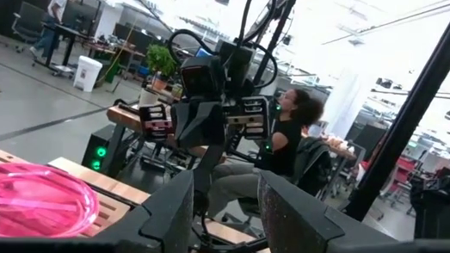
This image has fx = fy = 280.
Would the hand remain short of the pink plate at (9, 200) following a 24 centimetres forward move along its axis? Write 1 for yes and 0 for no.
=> 0
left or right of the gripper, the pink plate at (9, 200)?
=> Left.
